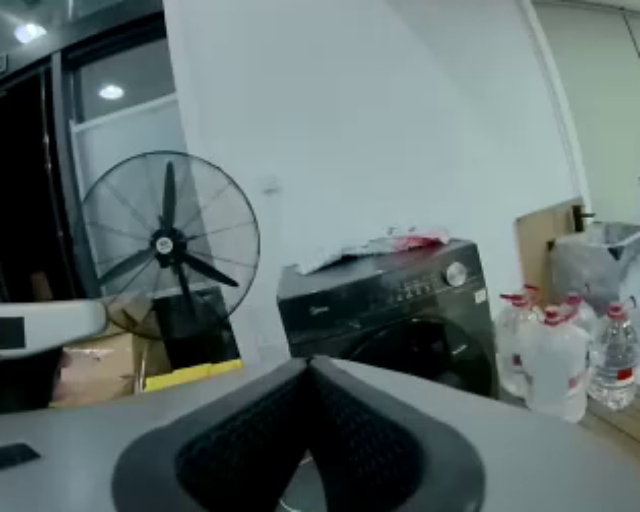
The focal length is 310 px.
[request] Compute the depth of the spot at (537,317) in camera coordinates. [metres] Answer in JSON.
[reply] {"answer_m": 1.129}
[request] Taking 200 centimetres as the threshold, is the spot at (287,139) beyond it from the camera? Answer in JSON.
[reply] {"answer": false}
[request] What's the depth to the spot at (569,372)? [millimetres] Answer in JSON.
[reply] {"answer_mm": 994}
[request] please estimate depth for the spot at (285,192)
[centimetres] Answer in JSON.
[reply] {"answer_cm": 143.8}
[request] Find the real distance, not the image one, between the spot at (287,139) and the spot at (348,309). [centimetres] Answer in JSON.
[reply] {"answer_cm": 95.8}
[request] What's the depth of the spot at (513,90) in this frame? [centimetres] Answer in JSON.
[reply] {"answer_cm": 147.4}
